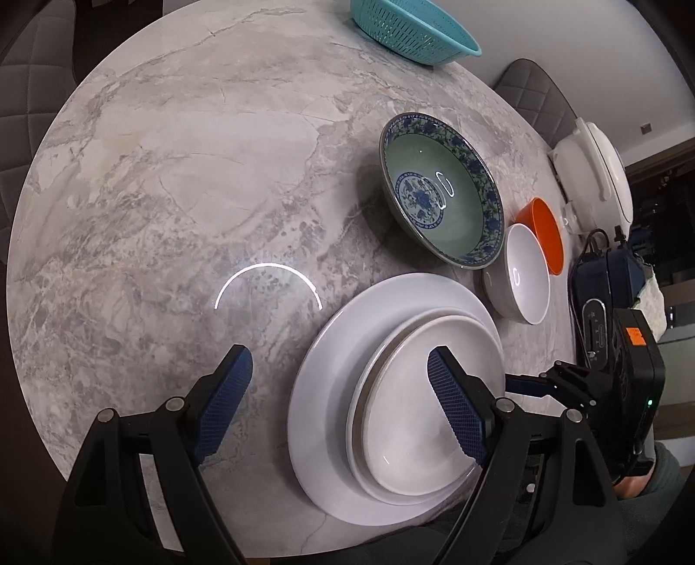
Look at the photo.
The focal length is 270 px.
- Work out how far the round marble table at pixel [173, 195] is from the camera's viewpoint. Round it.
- 17 centimetres
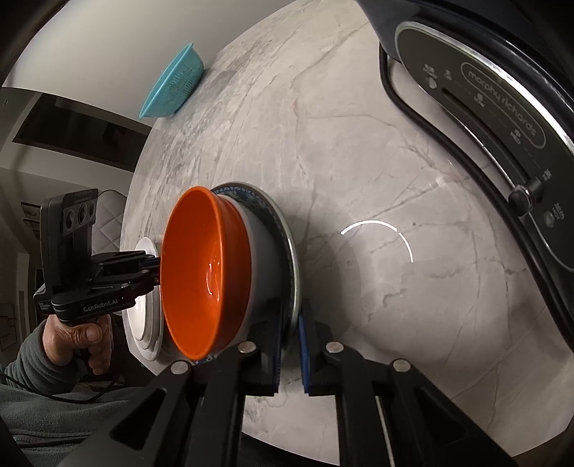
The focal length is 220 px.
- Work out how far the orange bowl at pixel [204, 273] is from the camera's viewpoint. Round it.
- 17 centimetres
